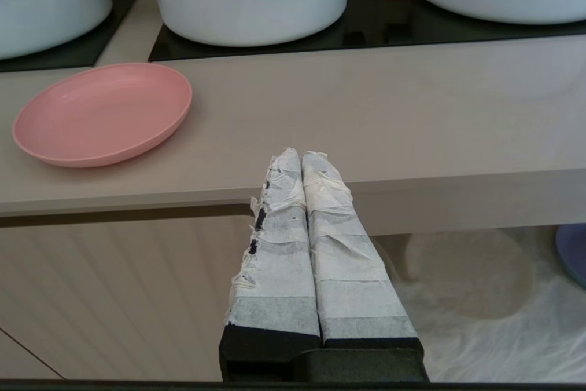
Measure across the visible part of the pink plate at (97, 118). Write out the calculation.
True size ~ 19.1 cm
Edge pixels: (18, 145), (191, 87)
Apparent size = sqrt((191 - 18)**2 + (145 - 87)**2) = 182 px
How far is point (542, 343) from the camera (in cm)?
65.6
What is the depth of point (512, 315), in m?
0.677
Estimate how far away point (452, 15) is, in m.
0.603
